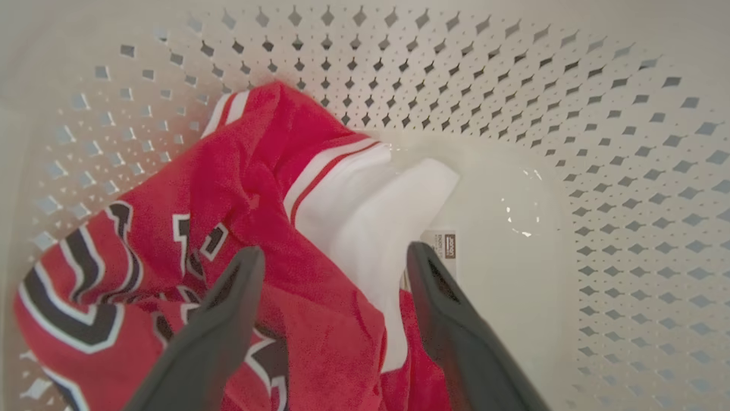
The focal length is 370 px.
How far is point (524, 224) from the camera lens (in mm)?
228

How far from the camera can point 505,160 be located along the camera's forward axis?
0.745 feet

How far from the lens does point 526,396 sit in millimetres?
62

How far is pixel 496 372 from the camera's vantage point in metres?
0.067

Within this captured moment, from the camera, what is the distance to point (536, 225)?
8.91 inches

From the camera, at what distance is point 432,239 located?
0.226 meters

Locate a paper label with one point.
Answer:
(441,248)

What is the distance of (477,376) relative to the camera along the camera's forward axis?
0.222 ft

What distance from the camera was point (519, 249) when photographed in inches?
9.00

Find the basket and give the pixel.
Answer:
(621, 152)
